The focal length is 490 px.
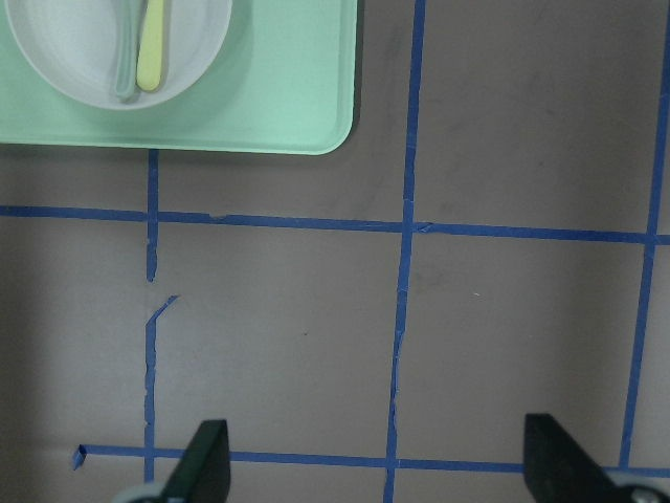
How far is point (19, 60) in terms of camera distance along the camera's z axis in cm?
44.6

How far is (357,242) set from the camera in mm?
464

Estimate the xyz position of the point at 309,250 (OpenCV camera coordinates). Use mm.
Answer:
(-26, -2, 465)

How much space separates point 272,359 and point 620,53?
435 millimetres

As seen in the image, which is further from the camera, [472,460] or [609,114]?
[472,460]

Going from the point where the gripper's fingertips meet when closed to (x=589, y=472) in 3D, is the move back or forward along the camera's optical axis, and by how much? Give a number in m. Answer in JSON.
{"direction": "back", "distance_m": 0.049}

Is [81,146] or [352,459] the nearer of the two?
[81,146]

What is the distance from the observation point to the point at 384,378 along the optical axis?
1.567ft

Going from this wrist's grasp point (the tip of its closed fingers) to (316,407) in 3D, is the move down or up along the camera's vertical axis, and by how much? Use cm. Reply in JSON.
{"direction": "down", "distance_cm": 9.4}

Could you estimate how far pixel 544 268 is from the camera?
467mm

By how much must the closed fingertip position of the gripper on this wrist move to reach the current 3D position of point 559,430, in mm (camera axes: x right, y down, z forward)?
(49, -9, -27)

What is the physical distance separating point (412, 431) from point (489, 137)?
29.4cm

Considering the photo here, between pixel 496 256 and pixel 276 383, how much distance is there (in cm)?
24.6

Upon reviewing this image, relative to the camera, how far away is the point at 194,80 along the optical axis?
0.43 meters

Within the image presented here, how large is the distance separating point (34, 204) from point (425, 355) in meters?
0.40

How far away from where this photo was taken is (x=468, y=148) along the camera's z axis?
45.5cm

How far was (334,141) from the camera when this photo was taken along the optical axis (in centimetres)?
45.1

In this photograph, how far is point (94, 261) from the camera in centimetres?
46.6

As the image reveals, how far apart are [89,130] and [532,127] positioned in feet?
1.35

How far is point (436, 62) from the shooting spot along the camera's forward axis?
44.7cm

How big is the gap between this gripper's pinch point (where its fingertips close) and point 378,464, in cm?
36.2

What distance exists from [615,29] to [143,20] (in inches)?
16.99

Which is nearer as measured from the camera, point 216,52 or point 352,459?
point 216,52

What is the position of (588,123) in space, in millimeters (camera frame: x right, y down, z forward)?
(236, -122, 453)

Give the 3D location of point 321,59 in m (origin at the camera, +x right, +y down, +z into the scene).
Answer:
(-0.013, -0.178, 0.445)
